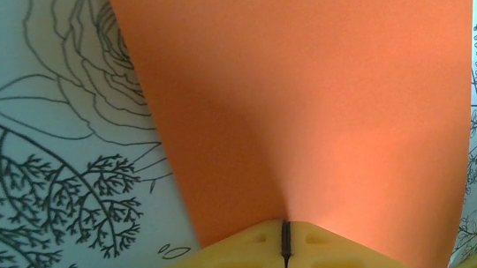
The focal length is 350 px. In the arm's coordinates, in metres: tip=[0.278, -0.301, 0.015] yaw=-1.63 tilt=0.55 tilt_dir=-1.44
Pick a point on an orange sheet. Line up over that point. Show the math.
Orange sheet: at (296, 32)
Where the gripper would land: (283, 236)
Error right in the picture ≈ 0.004 m
Error up in the picture ≈ 0.055 m
Picture right, in the arm's axes = (cos(yaw), sin(yaw)) = (cos(-1.63), sin(-1.63)) = (-0.059, -0.998)
Picture up, in the arm's axes = (-sin(yaw), cos(yaw)) = (0.998, -0.059)
Move = error right × picture right + error up × picture up = 0.004 × (-0.059, -0.998) + 0.055 × (0.998, -0.059) = (0.055, -0.007) m
New position = tip + move = (0.278, -0.301) + (0.055, -0.007) = (0.333, -0.308) m
Distance to move = √(0.055² + (-0.007)²) = 0.055 m
Lined up already (within 0.02 m)? 0.055 ≥ 0.02, so no
